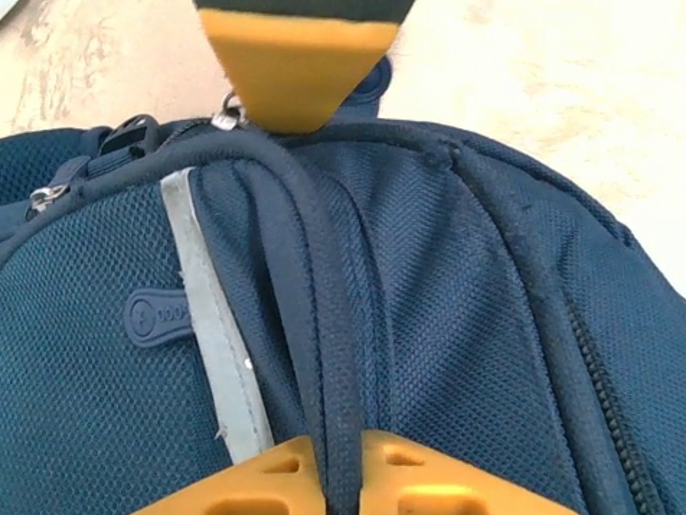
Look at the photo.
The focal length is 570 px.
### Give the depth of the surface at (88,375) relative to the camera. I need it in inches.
4.9 in

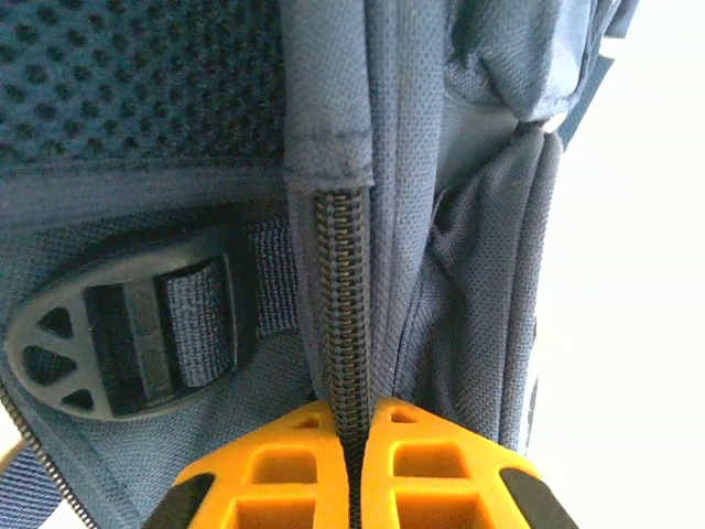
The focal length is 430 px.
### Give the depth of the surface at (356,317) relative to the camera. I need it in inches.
2.8 in

